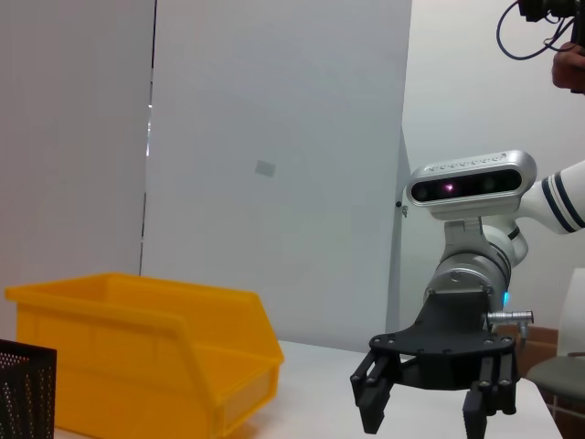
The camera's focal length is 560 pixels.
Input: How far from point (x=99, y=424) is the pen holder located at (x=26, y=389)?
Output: About 0.15 m.
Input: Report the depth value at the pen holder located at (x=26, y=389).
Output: About 0.34 m.
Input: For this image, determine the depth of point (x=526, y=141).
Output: About 2.34 m.
